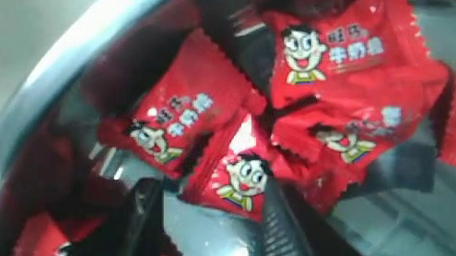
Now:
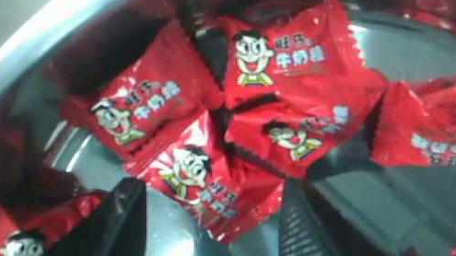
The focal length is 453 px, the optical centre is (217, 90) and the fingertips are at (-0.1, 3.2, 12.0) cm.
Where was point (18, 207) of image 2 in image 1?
[68, 220]
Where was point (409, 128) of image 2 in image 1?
out of view
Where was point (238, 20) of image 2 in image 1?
[286, 14]
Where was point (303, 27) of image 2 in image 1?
[359, 17]
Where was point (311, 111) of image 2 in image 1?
[357, 114]
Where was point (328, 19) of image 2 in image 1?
[386, 7]
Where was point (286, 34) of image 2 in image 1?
[339, 26]
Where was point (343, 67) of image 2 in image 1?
[405, 59]
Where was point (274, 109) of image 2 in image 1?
[321, 110]
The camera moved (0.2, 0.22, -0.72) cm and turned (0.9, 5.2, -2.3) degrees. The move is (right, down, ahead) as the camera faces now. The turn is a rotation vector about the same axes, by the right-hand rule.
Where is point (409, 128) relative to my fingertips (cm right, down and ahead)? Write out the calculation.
In image 1: out of view, so can't triangulate
Estimated depth ≈ 12.2 cm
Right of the camera = (x - centre x) * depth / focal length = (409 - 217) * 12.2 / 453 = 5.2 cm
Down from the camera = (y - centre y) * depth / focal length = (128 - 90) * 12.2 / 453 = 1.0 cm
From the fingertips = (right, down, depth) - fingertips = (5.2, 1.0, 12.2) - (-0.1, 3.2, 12.0) = (5.3, -2.2, 0.2) cm
Would closing now pinch that exact spot? no
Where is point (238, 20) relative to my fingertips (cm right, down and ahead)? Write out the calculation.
In image 1: (286, 14)
Lens distortion: small
With the camera's turn undone = (286, 14) rotated by (-0.9, -5.2, 2.3) degrees = (247, 24)
Disparity in x = 247 - 238 = 9 px, too small to triangulate
Estimated depth ≈ 12.5 cm
Right of the camera = (x - centre x) * depth / focal length = (238 - 217) * 12.5 / 453 = 0.6 cm
Down from the camera = (y - centre y) * depth / focal length = (20 - 90) * 12.5 / 453 = -1.9 cm
From the fingertips = (right, down, depth) - fingertips = (0.6, -1.9, 12.5) - (-0.1, 3.2, 12.0) = (0.7, -5.1, 0.5) cm
Would closing now pinch that exact spot? no
